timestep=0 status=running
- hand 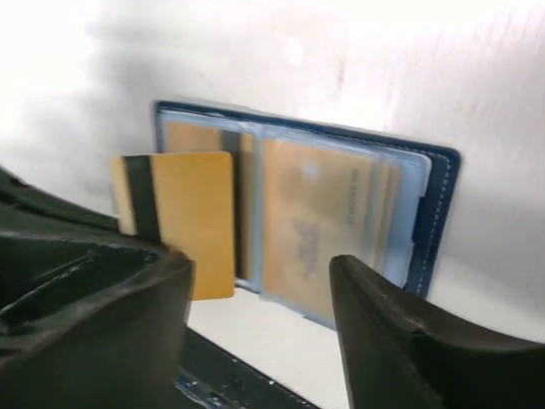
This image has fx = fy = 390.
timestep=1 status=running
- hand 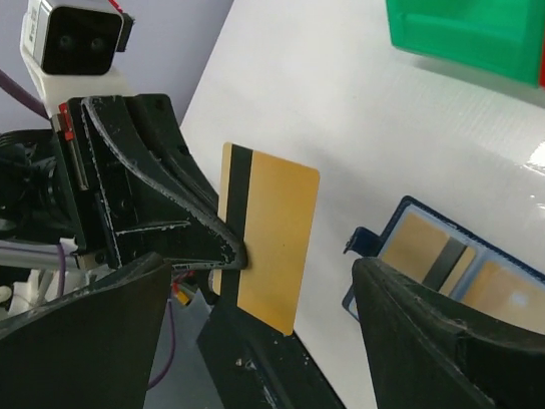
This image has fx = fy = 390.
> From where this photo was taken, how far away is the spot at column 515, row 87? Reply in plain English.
Its depth is about 25.2 centimetres.
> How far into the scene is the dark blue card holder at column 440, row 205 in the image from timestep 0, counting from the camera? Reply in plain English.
15.1 centimetres from the camera.
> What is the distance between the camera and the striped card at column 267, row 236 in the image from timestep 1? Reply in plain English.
The striped card at column 267, row 236 in the image from timestep 1 sits about 17.6 centimetres away.
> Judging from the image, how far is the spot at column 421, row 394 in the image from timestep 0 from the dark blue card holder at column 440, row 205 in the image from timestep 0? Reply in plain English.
10.2 centimetres
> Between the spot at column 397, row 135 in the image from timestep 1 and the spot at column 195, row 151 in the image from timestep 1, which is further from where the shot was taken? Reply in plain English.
My answer is the spot at column 195, row 151 in the image from timestep 1.
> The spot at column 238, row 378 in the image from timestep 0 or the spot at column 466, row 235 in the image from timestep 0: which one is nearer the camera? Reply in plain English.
The closer one is the spot at column 466, row 235 in the image from timestep 0.
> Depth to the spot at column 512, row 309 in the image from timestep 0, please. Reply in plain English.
15.2 centimetres from the camera.
